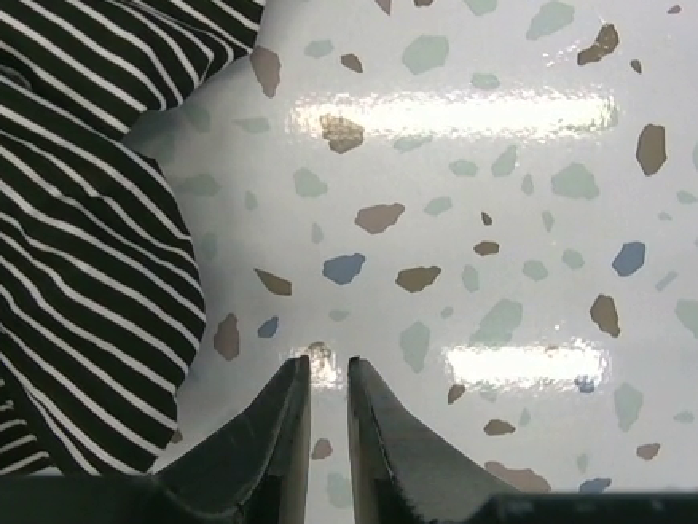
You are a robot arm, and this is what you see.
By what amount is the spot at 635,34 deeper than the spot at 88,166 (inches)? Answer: 1.9 inches.
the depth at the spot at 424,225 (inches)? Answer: 10.6 inches.
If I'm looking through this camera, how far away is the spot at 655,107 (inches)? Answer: 10.3 inches.
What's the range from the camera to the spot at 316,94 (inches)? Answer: 10.4 inches.
